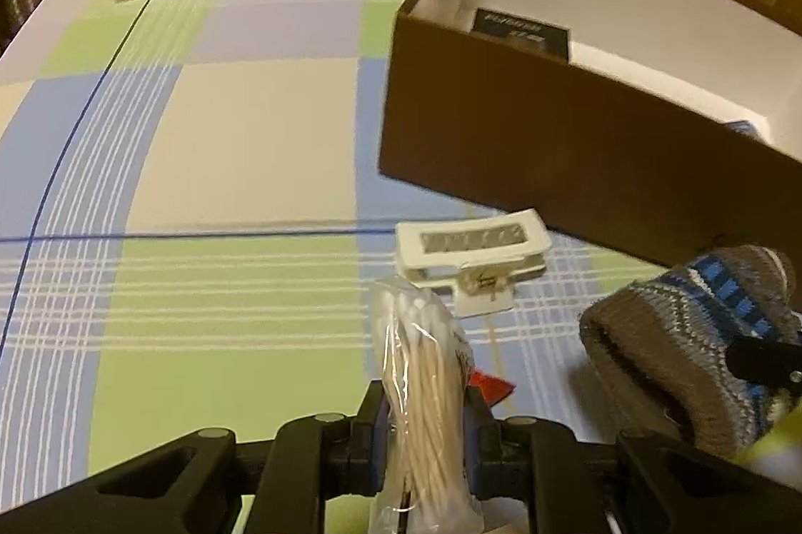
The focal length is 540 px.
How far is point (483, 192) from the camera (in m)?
0.33
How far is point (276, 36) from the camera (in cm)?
41.3
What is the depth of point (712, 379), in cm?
20.3
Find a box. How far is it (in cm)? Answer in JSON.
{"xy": [615, 140], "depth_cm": 26.6}
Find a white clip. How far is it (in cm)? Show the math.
Location: (480, 255)
Opposite edges: (469, 219), (479, 314)
Size in pixels = √((479 − 469)² + (314 − 219)²) = 96 px
Actual size ≈ 5.3 cm
Depth = focal length × actual size ÷ size in pixels = 540 × 5.3 ÷ 96 = 29.8 cm
